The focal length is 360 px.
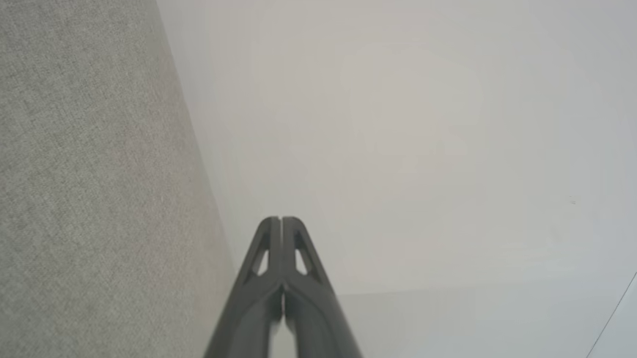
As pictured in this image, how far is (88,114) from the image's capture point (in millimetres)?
203

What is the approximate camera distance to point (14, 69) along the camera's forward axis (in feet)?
0.50

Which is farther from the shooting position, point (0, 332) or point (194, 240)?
point (194, 240)

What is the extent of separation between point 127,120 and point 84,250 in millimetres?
101

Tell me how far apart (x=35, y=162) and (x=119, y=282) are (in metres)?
0.10

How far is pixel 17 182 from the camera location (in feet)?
0.49

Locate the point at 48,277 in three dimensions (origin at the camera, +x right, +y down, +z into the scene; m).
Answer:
(-0.132, 0.049, 0.164)

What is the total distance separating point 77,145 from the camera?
19.0 cm

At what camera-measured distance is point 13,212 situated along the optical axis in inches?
5.78

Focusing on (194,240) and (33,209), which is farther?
(194,240)

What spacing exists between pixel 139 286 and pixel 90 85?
14.0 cm

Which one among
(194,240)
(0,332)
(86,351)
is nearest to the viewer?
(0,332)

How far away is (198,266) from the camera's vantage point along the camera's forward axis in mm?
358

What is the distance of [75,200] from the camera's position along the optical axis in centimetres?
18.5

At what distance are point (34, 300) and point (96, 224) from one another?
0.183 feet

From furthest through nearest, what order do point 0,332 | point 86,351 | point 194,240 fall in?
point 194,240 > point 86,351 > point 0,332

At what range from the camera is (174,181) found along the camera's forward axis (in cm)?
32.0

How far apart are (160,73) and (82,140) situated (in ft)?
0.49

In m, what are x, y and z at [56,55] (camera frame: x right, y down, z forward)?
(-0.144, -0.068, 0.179)

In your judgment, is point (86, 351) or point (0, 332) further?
point (86, 351)

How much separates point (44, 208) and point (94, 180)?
0.04m

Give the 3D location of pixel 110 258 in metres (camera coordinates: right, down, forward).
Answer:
(-0.129, 0.049, 0.212)

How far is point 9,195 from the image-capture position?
14.5 cm
